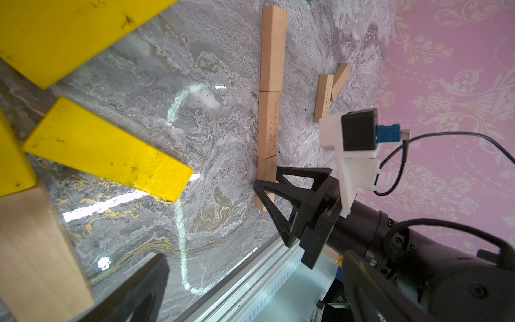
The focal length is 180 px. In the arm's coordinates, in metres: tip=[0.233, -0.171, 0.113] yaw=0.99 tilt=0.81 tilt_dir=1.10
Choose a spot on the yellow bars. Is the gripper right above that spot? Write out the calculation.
Yellow bars: at (111, 156)
Where the gripper would land: (179, 193)
Offset right in the image ≈ -0.037 m
Offset up in the image ≈ 0.043 m
Image right, in the arm's axes = (cos(yaw), sin(yaw)) = (cos(0.99), sin(0.99)) = (0.549, 0.836)
Image up, in the arm's axes = (-sin(yaw), cos(yaw)) = (-0.836, 0.549)
Move = offset right × image right + offset up × image up = -0.037 × (0.549, 0.836) + 0.043 × (-0.836, 0.549) = (-0.056, -0.007) m
Target = tip + move = (0.233, -0.171) + (-0.056, -0.007) = (0.177, -0.178) m
Length of the move = √((-0.056)² + (-0.007)²) = 0.056 m
Lined up (within 0.02 m)? 0.056 ≥ 0.02, so no
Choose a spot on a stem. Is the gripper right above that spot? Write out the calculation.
Stem: at (270, 112)
Where the gripper would land: (179, 193)
Offset right in the image ≈ 0.116 m
Offset up in the image ≈ 0.050 m
Image right, in the arm's axes = (cos(yaw), sin(yaw)) = (cos(0.99), sin(0.99)) = (0.549, 0.836)
Image up, in the arm's axes = (-sin(yaw), cos(yaw)) = (-0.836, 0.549)
Move = offset right × image right + offset up × image up = 0.116 × (0.549, 0.836) + 0.050 × (-0.836, 0.549) = (0.022, 0.124) m
Target = tip + move = (0.233, -0.171) + (0.022, 0.124) = (0.255, -0.047) m
Length of the move = √(0.022² + 0.124²) = 0.126 m
Lined up (within 0.02 m)? 0.126 ≥ 0.02, so no
